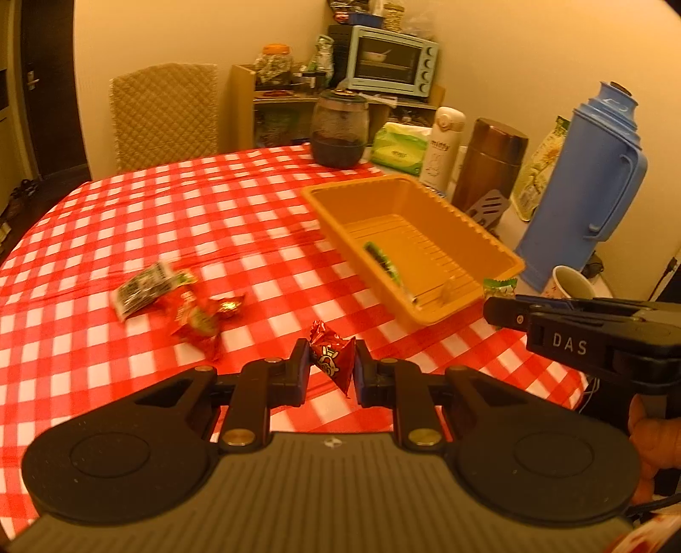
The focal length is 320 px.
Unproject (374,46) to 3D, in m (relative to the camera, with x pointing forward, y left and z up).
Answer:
(1.099, -0.180, 0.941)

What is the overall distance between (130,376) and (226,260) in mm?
201

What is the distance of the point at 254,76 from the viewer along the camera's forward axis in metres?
0.92

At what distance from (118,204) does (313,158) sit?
42.9 cm

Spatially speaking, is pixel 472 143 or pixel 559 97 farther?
pixel 559 97

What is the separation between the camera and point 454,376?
9.1cm

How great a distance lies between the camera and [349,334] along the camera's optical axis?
0.35 meters

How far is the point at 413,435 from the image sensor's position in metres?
0.06

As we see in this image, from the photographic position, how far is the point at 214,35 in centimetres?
102.7

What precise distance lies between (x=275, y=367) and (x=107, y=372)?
0.28 metres

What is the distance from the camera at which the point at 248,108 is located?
1.05 metres

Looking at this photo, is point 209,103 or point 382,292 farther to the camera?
point 209,103

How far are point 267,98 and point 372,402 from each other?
1.16 metres

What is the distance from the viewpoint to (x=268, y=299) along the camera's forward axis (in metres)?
0.37

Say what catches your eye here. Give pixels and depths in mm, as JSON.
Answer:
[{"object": "red candy", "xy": [330, 354], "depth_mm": 142}, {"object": "tablecloth", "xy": [212, 212], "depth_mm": 499}]

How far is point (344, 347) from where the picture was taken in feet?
0.46

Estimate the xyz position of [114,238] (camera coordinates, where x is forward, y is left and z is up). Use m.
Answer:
(0.420, 0.347, 0.048)

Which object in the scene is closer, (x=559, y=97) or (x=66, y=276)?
(x=66, y=276)
